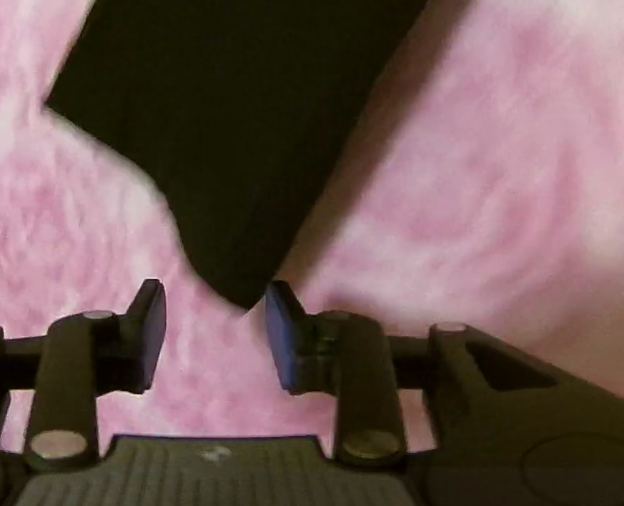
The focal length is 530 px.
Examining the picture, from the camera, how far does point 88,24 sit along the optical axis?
0.761ft

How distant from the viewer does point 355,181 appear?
0.20 meters

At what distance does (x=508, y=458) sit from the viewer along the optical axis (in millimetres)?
63

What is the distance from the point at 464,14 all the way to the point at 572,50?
44 millimetres

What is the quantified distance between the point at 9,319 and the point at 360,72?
0.25 meters

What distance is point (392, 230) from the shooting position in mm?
200

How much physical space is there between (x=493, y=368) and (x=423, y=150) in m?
0.12

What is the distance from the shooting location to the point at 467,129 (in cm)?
18.7

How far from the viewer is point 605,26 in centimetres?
16.4

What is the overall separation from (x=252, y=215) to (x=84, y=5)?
15.7 cm

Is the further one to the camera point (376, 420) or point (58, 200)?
point (58, 200)

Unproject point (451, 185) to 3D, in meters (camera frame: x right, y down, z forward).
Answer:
(0.052, -0.023, 0.190)

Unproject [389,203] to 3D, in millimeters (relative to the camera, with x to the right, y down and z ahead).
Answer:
(30, -18, 199)

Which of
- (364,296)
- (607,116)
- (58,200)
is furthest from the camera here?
(58,200)

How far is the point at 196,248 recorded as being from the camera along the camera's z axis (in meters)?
0.22

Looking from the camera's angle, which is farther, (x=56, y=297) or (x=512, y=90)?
(x=56, y=297)

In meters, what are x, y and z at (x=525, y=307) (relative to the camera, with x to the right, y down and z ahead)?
(0.079, 0.022, 0.184)

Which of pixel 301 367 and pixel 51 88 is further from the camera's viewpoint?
pixel 51 88

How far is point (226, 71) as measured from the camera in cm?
20.8

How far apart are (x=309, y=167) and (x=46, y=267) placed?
0.538ft

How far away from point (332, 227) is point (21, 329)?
7.86 inches

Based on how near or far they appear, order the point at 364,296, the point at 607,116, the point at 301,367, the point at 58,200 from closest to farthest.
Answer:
the point at 301,367, the point at 607,116, the point at 364,296, the point at 58,200

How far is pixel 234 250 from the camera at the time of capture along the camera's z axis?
0.694 feet
